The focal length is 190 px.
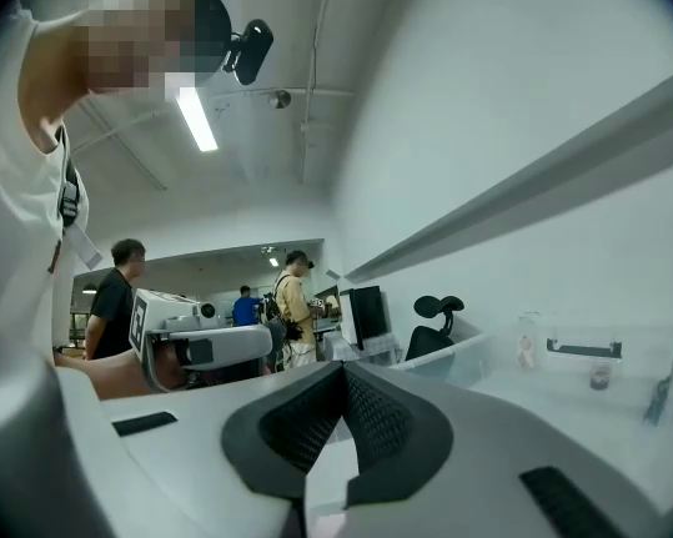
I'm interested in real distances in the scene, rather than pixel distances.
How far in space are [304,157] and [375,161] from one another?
1.426 m

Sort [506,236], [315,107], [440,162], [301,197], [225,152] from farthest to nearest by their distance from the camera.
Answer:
[301,197] > [225,152] > [315,107] > [440,162] > [506,236]

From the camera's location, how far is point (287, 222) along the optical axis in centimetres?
292.0

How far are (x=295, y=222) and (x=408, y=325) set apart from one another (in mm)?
2276

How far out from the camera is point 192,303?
20.2cm

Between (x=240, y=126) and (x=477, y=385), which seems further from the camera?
(x=240, y=126)

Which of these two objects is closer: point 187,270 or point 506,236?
point 506,236

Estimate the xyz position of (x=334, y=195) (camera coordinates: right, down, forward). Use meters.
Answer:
(-0.043, -1.114, 2.758)

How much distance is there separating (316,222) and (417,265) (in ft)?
6.777

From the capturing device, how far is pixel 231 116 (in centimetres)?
164.4

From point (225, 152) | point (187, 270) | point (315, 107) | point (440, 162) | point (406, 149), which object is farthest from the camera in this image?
point (187, 270)

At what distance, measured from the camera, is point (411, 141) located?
0.916m

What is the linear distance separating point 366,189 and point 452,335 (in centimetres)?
135.7

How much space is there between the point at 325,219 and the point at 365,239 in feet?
4.604

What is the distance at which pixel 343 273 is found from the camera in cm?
281.6

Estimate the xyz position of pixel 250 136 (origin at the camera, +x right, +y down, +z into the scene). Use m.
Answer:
(-1.107, -1.688, 2.033)

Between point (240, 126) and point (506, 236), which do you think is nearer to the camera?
point (506, 236)

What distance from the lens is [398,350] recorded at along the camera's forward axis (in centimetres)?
168.0

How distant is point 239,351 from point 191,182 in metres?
3.876

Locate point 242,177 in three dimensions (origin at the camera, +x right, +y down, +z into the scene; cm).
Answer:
(-159.5, -155.0, 288.3)

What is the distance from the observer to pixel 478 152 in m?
0.548

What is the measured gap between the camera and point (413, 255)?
1314mm

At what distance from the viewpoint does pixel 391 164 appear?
1161 millimetres
